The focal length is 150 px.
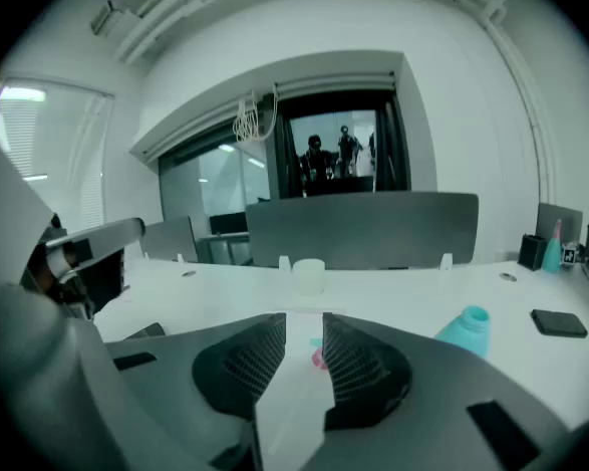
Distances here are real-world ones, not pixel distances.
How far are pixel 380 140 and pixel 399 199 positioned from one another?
2.464 feet

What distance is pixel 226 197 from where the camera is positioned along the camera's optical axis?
4.363 feet

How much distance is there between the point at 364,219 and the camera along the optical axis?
0.417 metres

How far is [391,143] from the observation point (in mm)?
725

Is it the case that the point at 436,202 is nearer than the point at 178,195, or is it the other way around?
the point at 436,202

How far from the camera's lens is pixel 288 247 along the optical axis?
0.515m

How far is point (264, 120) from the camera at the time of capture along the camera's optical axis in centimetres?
80.4

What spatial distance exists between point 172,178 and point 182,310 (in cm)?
162.6

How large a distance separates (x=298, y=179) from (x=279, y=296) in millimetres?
908

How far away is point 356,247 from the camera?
0.443 metres

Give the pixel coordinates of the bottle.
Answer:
[467,328]

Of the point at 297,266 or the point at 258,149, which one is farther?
the point at 258,149

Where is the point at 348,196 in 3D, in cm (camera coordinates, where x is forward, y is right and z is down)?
(41.7, 15.6, -11.4)

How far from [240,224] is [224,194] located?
323 millimetres

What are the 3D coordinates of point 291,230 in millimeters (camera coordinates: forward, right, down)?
(496, -10, -16)

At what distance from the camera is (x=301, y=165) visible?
1094mm

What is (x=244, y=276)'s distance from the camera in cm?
52.7

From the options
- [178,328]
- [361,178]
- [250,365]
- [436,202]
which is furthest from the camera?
[361,178]
